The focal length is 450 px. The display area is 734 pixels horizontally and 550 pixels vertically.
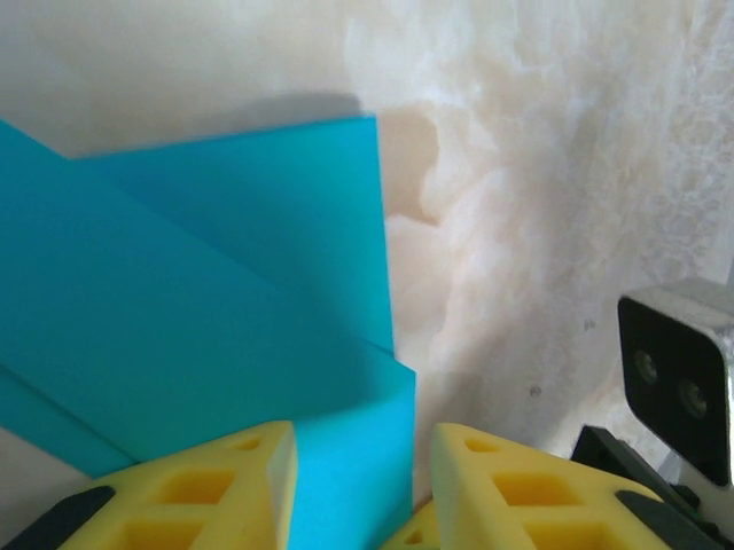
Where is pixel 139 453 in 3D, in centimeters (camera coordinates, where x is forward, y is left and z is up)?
(7.2, 3.5, -2.8)

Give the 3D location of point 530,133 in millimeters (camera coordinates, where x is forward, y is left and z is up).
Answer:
(137, -52, 44)

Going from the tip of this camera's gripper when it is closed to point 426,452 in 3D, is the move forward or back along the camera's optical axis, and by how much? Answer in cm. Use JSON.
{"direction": "forward", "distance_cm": 4.2}

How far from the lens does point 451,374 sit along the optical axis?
0.445ft

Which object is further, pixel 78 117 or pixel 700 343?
pixel 700 343

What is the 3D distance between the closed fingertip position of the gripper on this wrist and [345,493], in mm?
25

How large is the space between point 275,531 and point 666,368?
10.6 cm

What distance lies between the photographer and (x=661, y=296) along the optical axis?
123mm

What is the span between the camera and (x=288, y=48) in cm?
7.6

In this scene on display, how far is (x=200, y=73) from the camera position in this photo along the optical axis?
0.07m

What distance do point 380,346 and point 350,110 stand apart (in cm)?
5.3

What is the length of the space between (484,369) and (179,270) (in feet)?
0.37

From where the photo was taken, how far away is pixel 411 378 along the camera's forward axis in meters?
0.11

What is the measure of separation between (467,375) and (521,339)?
0.03 m

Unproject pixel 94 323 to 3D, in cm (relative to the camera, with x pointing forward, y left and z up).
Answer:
(6.2, 3.7, -0.6)

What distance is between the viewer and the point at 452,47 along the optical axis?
104 mm

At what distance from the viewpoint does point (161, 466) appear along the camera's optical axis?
0.07m

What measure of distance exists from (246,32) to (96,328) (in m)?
0.05

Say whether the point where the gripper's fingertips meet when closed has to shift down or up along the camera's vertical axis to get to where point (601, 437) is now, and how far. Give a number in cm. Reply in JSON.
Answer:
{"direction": "down", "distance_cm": 2.3}

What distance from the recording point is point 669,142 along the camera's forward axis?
238mm

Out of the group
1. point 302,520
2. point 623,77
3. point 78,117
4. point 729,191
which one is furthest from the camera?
point 729,191

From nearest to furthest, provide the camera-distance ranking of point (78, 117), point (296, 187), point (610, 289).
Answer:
point (78, 117), point (296, 187), point (610, 289)

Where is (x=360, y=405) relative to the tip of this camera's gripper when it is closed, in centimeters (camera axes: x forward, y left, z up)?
(1.0, 0.1, 0.5)

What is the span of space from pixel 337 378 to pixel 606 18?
156 mm

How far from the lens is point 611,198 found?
0.20 metres

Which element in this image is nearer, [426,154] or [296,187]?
[296,187]

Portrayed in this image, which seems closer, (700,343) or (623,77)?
(700,343)
